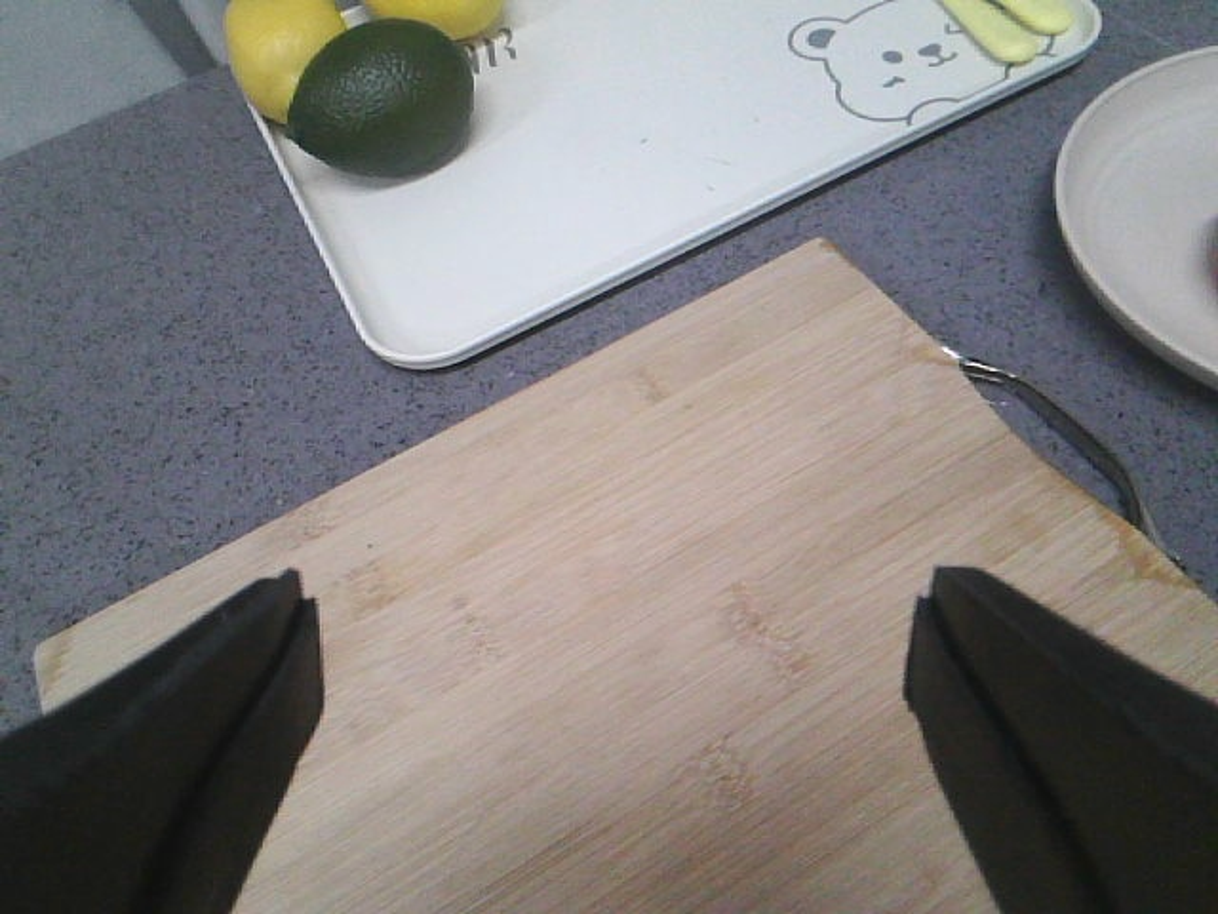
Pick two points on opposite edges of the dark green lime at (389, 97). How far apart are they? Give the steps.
True span ≈ 7.6 cm
Opposite edges: (300, 80), (470, 114)
Apparent span = √((470 − 300)² + (114 − 80)²) = 173 px
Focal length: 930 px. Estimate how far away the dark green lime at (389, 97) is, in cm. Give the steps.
Depth = focal length × true span / apparent span = 930 × 7.6 / 173 = 40.9 cm
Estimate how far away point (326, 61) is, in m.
0.420
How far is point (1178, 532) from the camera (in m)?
0.309
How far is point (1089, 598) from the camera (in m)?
0.285
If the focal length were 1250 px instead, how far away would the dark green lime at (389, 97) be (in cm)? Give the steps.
Depth = focal length × true span / apparent span = 1250 × 7.6 / 173 = 54.9 cm
